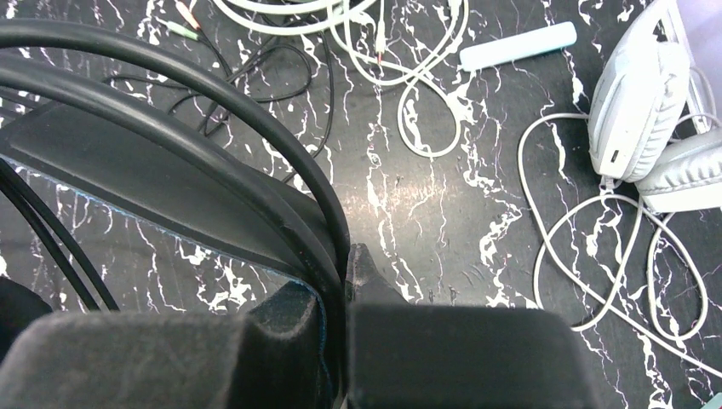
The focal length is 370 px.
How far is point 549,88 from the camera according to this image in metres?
0.384

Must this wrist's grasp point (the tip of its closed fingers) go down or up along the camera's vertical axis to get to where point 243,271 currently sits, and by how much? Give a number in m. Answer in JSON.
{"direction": "down", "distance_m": 0.044}

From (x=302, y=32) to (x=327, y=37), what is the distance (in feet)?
0.225

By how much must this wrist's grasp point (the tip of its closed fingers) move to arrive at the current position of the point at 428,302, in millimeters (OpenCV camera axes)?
(73, 74, 211)

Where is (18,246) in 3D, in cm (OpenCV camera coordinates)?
(-33.7, 3.8, 35.8)

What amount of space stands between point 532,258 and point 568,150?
0.387 feet

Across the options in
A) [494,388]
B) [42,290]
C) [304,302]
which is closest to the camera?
[494,388]

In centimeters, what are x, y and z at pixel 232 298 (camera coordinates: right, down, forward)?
(-12.6, 8.8, 35.7)

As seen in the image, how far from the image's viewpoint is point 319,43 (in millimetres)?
384

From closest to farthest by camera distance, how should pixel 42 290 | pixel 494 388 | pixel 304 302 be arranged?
pixel 494 388 → pixel 304 302 → pixel 42 290

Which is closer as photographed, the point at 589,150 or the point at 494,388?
the point at 494,388

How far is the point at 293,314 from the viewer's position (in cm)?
7.7

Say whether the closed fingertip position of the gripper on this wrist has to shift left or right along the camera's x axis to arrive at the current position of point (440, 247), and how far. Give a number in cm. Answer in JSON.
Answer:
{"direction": "right", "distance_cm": 8.6}

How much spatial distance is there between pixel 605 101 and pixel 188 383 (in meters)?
0.378

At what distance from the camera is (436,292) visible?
0.361 metres

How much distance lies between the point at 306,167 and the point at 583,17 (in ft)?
1.402

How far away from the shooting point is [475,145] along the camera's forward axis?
0.376m

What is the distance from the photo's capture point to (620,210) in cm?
37.2

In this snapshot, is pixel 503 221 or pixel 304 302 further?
pixel 503 221

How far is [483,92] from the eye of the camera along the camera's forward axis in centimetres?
38.2

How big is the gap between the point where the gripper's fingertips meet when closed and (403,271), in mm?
223

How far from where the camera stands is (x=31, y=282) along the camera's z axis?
35.5cm

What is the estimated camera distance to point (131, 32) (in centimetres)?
38.2

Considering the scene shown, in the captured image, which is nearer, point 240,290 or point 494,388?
point 494,388

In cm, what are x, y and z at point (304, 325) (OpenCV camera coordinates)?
(-1.0, 2.1, 6.7)

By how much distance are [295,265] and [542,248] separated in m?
0.331

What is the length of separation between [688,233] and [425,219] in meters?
0.268
